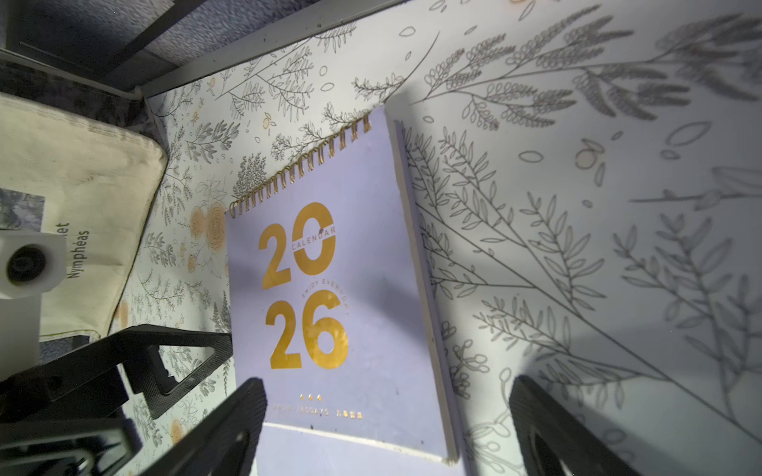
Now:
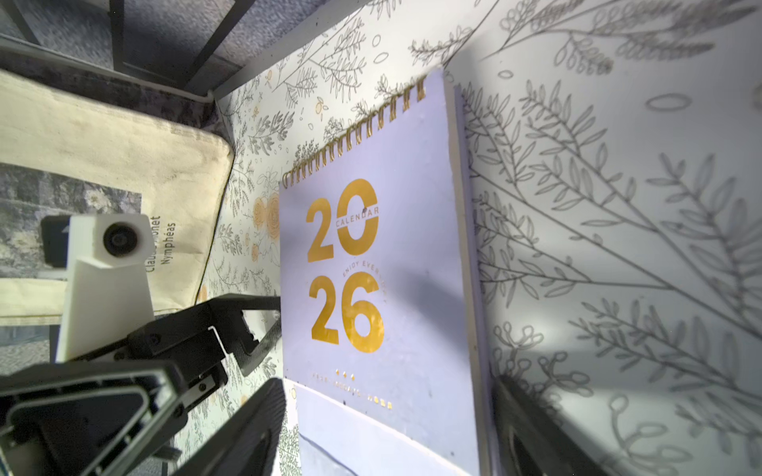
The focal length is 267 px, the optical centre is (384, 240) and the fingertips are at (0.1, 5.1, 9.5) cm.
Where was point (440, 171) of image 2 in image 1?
[389, 191]
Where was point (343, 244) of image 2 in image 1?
[301, 266]
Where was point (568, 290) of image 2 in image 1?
[472, 291]
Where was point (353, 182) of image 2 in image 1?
[307, 206]
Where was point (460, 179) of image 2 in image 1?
[407, 197]
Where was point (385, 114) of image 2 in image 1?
[335, 143]
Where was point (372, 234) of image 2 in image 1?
[330, 252]
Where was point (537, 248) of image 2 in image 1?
[452, 259]
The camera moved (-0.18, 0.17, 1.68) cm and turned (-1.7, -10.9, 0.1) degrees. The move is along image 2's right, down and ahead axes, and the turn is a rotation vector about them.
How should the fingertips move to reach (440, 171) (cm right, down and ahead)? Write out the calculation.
Match in image 1: (389, 191)
Lens distortion: small, but non-square pixels can throw off triangulation
Estimated depth: about 9.9 cm
Right of the camera: about 2.1 cm
Down from the camera: about -2.4 cm
From the fingertips = (right, down, depth) - fingertips = (2.1, -2.4, 9.9) - (0.1, 5.1, 9.5) = (2.0, -7.5, 0.4) cm
Between the fingers? no
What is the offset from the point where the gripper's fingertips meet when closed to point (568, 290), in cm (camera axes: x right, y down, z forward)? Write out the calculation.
Match in image 1: (472, 291)
Lens distortion: small
Without the rotation = (472, 291) rotated by (1.7, 10.9, -0.1) degrees = (532, 287)
Disparity in x = 532 - 568 = -36 px
Pixels from centre = 532 - 384 = 148 px
Depth = (focal length * move right - pixels from centre * move ahead) / disparity = (267 * (-0.18) - 148 * 1.68) / (-36) = (-48.06 - 248.64) / (-36) = -296.7 / (-36) = 8.2 cm
Right of the camera = (x - centre x) * depth / focal length = (568 - 384) * 8.2 / 267 = 5.7 cm
Down from the camera = (y - centre y) * depth / focal length = (290 - 240) * 8.2 / 267 = 1.5 cm
From the fingertips = (right, down, depth) - fingertips = (5.7, 1.5, 8.2) - (0.1, 5.1, 9.5) = (5.6, -3.6, -1.3) cm
Between the fingers? no
